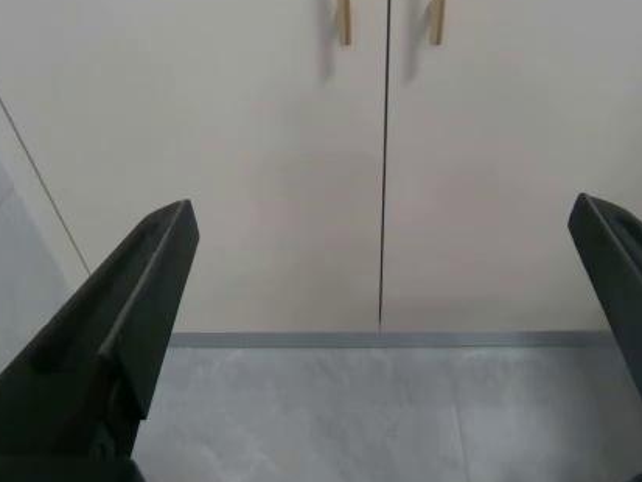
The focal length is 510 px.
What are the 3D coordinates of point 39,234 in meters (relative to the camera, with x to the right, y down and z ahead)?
(-0.348, -0.009, 0.638)

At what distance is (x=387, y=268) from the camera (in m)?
0.665

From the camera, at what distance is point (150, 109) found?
51.1cm

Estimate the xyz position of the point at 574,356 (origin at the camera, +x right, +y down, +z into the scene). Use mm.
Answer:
(428, 196, 830)

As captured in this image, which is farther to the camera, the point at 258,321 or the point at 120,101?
the point at 258,321

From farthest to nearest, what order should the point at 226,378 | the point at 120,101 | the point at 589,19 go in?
the point at 226,378 > the point at 120,101 > the point at 589,19

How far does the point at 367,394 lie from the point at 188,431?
11.02 inches

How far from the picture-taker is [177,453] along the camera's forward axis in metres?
0.750

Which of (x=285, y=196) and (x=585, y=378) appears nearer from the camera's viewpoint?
(x=285, y=196)

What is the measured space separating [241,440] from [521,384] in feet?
1.476

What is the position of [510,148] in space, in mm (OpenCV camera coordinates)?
(202, -99, 526)

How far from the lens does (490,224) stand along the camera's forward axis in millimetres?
605

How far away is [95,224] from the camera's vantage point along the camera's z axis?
62.7 cm

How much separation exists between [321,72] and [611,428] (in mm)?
674

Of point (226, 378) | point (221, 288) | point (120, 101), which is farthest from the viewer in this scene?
point (226, 378)

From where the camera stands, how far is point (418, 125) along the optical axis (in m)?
0.511

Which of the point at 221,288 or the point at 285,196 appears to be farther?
the point at 221,288

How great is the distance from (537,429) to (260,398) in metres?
0.429

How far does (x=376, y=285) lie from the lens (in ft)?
2.268

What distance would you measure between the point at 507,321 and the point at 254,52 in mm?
522

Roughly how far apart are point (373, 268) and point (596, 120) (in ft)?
1.028

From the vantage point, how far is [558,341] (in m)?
0.840

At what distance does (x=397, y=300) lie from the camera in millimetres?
711
